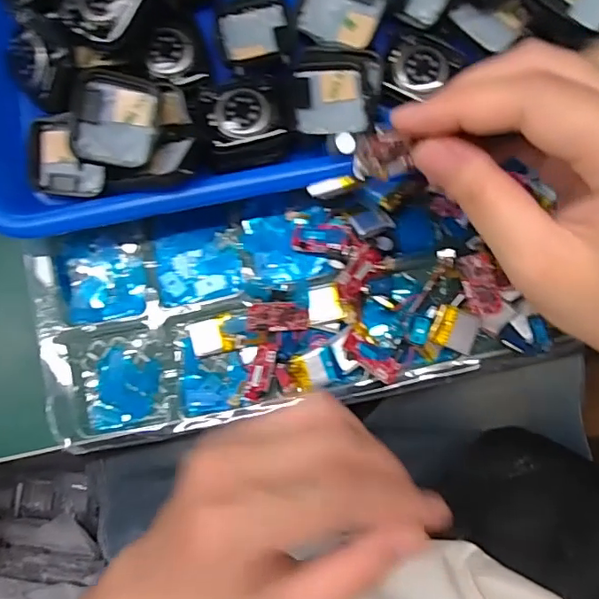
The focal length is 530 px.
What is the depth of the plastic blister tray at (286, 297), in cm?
25.3
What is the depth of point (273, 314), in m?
0.25
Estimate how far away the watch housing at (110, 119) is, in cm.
23.8
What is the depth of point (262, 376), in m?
0.25
